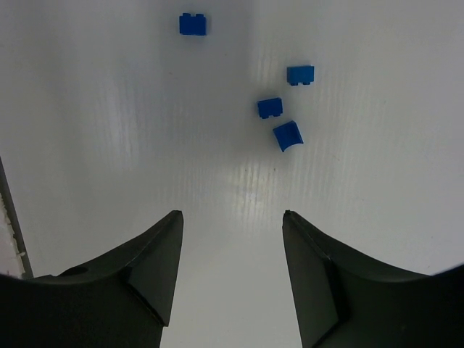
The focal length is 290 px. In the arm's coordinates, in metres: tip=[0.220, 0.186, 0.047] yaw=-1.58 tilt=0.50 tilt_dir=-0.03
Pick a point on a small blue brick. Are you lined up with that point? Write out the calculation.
Small blue brick: at (191, 25)
Going straight down, the gripper lands at: (231, 175)
Gap right in the picture ≈ -0.024 m
Gap up in the picture ≈ 0.099 m
Picture right, in the arm's axes = (cos(yaw), sin(yaw)) = (cos(-1.58), sin(-1.58)) = (-0.009, -1.000)
Picture up, in the arm's axes = (-sin(yaw), cos(yaw)) = (1.000, -0.009)
Move = gap right · picture right + gap up · picture up = -0.024 · (-0.009, -1.000) + 0.099 · (1.000, -0.009) = (0.099, 0.023) m
New position = tip + move = (0.220, 0.186) + (0.099, 0.023) = (0.319, 0.209) m
Distance to move = √(0.099² + 0.023²) = 0.102 m
Lined up (within 0.02 m)? 0.102 ≥ 0.02, so no
